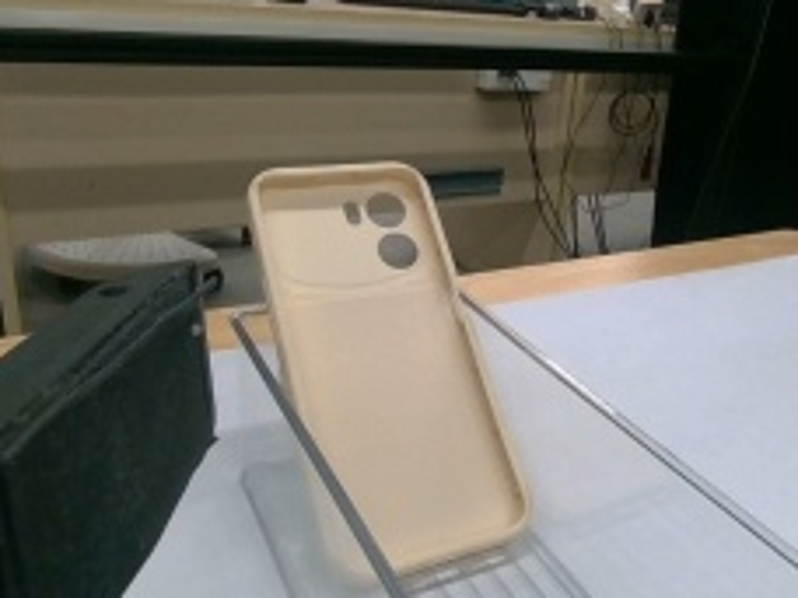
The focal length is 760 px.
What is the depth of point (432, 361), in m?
0.31
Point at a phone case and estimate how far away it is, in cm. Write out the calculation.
Pixel: (376, 340)
Edges: (319, 170), (444, 559)
Size in pixels = sqrt((444 - 319)**2 + (559 - 170)**2) = 409 px
True size ~ 16.8 cm
Depth = focal length * true size / size in pixels = 760 * 16.8 / 409 = 31.2 cm
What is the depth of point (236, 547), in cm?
28.1
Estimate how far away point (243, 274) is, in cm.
197.2
